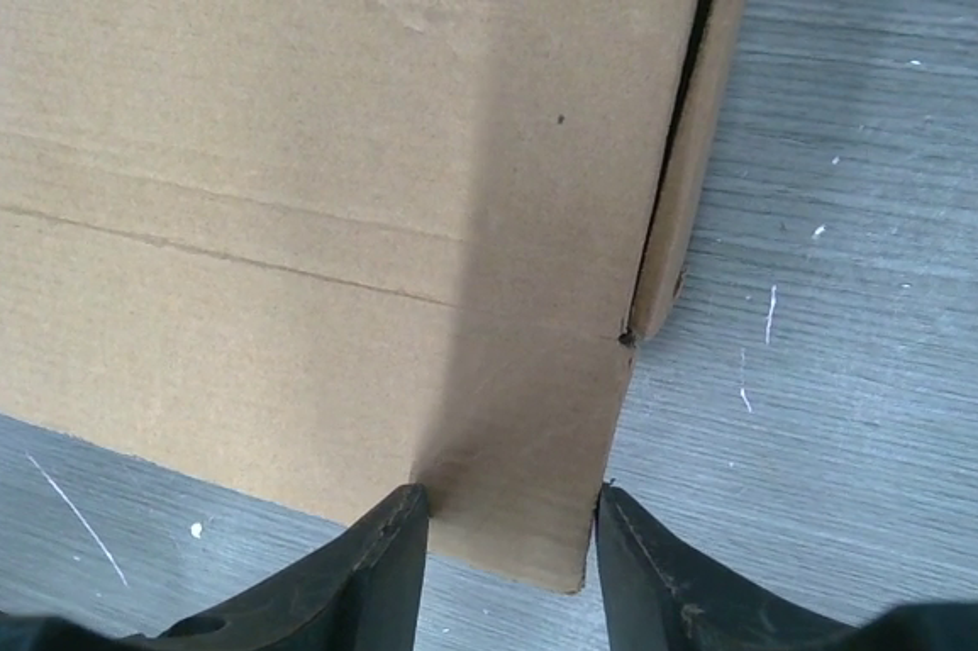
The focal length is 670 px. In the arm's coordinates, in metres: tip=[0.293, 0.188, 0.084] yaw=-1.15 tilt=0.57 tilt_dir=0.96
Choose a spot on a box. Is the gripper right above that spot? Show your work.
Box: pixel (321, 204)
Where the gripper would land: (504, 494)
Offset right in the picture ≈ -0.037 m
Offset up in the picture ≈ 0.062 m
Picture right, in the arm's axes = (cos(yaw), sin(yaw)) = (cos(-1.15), sin(-1.15)) = (0.408, -0.913)
Picture up, in the arm's axes = (-sin(yaw), cos(yaw)) = (0.913, 0.408)
Move = offset right × picture right + offset up × picture up = -0.037 × (0.408, -0.913) + 0.062 × (0.913, 0.408) = (0.042, 0.059) m
New position = tip + move = (0.293, 0.188) + (0.042, 0.059) = (0.335, 0.247) m
Distance to move = √(0.042² + 0.059²) = 0.072 m
Lined up (within 0.02 m)? 0.072 ≥ 0.02, so no
